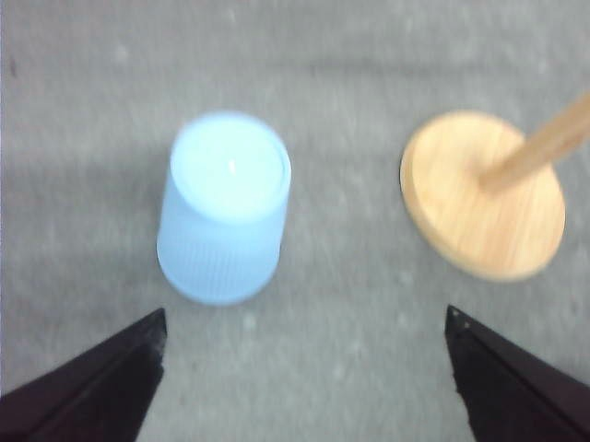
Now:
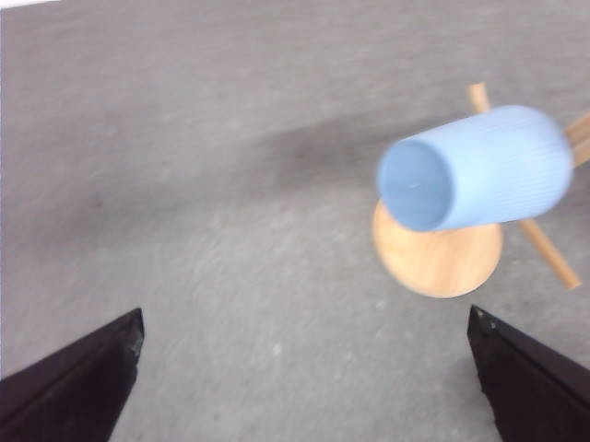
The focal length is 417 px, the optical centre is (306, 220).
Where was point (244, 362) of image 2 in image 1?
[197, 335]
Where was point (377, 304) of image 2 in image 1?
[402, 276]
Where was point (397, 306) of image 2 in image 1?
[429, 282]
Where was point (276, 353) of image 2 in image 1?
[248, 327]
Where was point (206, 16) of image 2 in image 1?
out of view
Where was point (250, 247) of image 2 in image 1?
hidden
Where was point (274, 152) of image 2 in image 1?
[275, 61]
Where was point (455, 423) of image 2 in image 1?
out of view
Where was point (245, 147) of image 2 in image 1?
[237, 48]
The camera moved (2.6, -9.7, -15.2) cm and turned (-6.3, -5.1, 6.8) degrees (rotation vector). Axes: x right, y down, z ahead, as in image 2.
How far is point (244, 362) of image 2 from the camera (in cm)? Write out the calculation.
Match in image 1: (197, 335)
Lens distortion: small
Without the rotation = (197, 335) rotated by (6.3, 5.1, -6.8) degrees = (249, 295)
Shift in y = 295 - 362 = -67 px
Pixels from centre = 295 - 220 = 75 px
Depth = (focal length × move down - pixels from centre × move ahead) / shift = (417 × (-9.7) - 75 × (-15.2)) / (-67) = (-4044.9 - (-1140)) / (-67) = -2904.9 / (-67) = 43.4 cm
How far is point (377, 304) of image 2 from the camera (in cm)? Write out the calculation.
Match in image 1: (402, 276)
Lens distortion: small
Without the rotation = (402, 276) rotated by (6.3, 5.1, -6.8) degrees = (444, 217)
Shift in y = 217 - 304 = -87 px
Pixels from centre = 217 - 220 = -3 px
Depth = (focal length × move down - pixels from centre × move ahead) / shift = (417 × (-9.7) - (-3) × (-15.2)) / (-87) = (-4044.9 - 45.6) / (-87) = -4090.5 / (-87) = 47.0 cm
